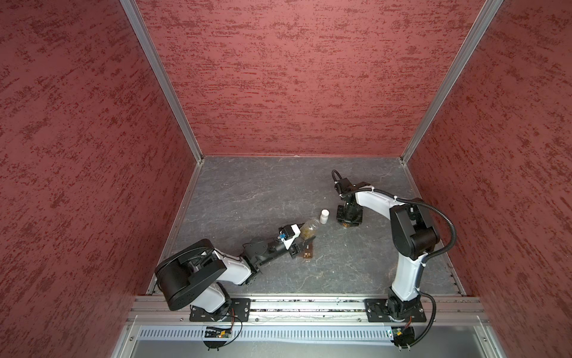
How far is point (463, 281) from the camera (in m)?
0.85
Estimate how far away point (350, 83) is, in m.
0.92
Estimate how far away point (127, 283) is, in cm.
74.9
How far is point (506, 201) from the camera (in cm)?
67.6
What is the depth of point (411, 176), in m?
1.22
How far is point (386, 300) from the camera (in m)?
0.78
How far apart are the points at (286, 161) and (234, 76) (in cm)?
50.6
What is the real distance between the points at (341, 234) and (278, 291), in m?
0.35
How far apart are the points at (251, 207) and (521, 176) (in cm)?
96.6
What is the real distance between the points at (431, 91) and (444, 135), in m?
0.21
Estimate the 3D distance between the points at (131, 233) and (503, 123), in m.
1.29
